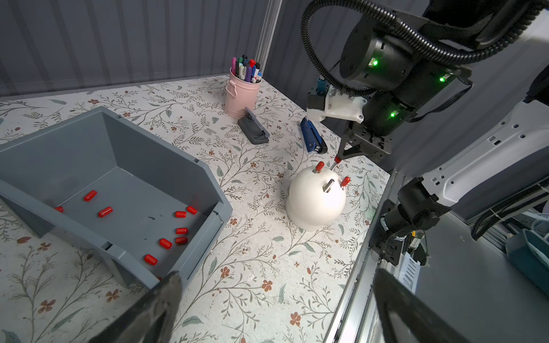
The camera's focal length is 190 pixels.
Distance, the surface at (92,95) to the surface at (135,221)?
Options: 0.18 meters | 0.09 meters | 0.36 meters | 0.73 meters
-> 0.36 meters
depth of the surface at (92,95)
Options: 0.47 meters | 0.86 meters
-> 0.47 meters
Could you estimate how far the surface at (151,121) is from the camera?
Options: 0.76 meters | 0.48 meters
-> 0.48 meters
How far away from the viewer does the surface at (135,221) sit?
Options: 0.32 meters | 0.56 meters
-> 0.32 meters
